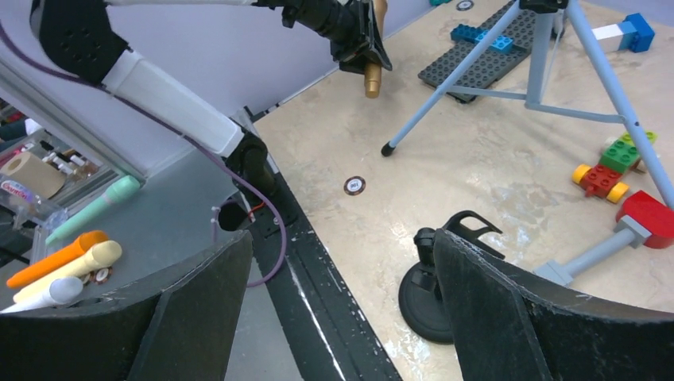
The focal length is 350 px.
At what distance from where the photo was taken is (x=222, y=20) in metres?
0.692

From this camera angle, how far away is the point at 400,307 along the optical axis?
46.1cm

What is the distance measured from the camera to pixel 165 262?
64.3 cm

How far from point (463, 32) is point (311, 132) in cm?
37.6

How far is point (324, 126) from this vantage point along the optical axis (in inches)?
28.58

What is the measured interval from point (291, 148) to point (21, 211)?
630mm

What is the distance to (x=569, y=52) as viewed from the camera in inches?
24.59

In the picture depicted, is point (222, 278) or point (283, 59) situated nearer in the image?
point (222, 278)

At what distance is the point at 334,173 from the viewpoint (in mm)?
643

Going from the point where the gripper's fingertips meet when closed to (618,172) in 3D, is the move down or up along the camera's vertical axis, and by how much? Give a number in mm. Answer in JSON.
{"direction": "up", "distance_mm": 56}

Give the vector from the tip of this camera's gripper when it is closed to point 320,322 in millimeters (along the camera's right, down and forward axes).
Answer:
(-30, 154, 337)

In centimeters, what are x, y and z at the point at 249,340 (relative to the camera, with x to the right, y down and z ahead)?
(-13.7, 21.4, 50.4)

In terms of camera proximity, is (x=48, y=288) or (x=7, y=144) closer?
(x=48, y=288)

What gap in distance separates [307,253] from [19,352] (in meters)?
0.518

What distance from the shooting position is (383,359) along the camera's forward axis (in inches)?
17.18

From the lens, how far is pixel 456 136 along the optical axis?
600 millimetres

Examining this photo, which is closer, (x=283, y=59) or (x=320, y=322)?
(x=320, y=322)

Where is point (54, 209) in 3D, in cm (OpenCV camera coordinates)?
(-70.4, 3.6, 83.0)

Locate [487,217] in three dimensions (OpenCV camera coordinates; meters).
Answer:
(0.209, 0.033, 0.500)

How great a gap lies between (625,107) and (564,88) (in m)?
0.222

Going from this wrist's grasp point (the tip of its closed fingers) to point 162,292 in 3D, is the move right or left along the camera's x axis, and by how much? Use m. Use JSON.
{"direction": "left", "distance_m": 0.040}

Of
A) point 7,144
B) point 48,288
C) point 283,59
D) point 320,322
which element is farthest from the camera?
point 7,144

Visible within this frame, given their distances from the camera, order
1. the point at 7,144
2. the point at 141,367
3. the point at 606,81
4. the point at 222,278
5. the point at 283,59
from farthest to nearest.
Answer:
the point at 7,144
the point at 283,59
the point at 606,81
the point at 222,278
the point at 141,367

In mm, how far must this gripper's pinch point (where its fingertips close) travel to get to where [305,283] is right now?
400

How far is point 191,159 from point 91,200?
29.0 cm

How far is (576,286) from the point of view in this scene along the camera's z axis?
1.359 feet

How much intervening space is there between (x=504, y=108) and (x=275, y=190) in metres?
0.436
